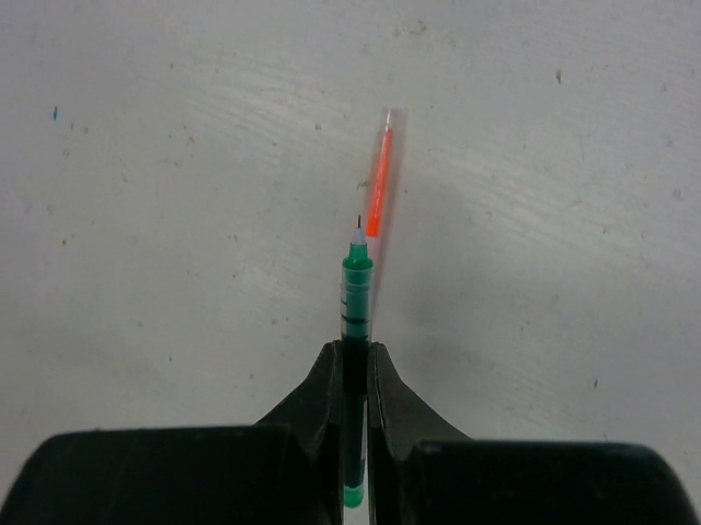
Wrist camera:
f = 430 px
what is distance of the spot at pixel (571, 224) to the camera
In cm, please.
17.6
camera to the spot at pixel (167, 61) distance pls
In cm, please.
19.5
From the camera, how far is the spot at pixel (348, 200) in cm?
19.1
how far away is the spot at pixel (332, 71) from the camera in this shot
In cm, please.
18.3
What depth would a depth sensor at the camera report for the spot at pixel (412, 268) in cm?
19.0
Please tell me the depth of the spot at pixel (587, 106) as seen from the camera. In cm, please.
16.9
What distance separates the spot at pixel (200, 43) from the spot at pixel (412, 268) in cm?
13.8
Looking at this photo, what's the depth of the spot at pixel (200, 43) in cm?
19.1
